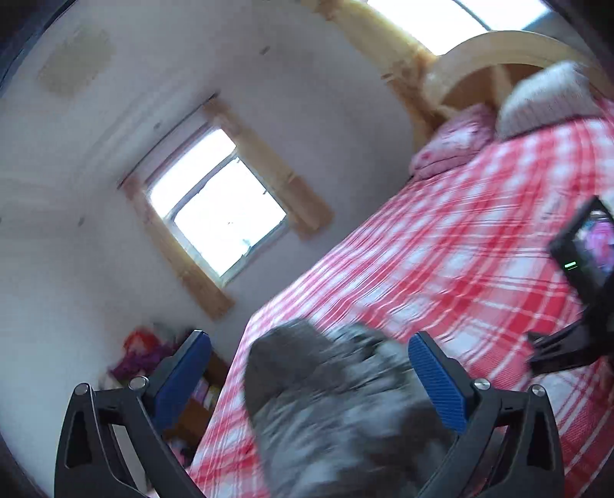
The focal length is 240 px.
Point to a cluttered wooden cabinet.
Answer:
(192,402)

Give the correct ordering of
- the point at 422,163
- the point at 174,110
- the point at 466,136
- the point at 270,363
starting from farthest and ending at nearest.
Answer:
the point at 174,110 > the point at 422,163 > the point at 466,136 > the point at 270,363

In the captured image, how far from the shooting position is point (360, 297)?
2.027 ft

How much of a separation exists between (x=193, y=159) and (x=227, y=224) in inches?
33.21

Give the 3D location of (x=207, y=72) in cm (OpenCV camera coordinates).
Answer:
(-107.3, -202.2, 170.0)

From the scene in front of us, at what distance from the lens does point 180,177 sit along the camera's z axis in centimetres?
217.5

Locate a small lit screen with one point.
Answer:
[587,249]

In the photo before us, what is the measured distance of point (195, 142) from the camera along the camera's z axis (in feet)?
6.955

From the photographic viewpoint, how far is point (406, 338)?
0.359m

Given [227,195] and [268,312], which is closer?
[268,312]

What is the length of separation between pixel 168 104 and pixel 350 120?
1.978 m

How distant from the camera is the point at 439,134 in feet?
3.488

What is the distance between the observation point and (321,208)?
2.185 meters

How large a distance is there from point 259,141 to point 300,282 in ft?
5.132

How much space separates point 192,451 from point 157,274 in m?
1.799

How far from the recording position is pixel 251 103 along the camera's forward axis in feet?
6.769

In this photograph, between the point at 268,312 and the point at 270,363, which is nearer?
the point at 270,363

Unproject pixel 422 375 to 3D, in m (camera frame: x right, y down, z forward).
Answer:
(0.051, 0.049, 0.088)

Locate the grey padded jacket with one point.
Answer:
(338, 414)

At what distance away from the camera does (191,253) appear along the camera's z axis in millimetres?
2158
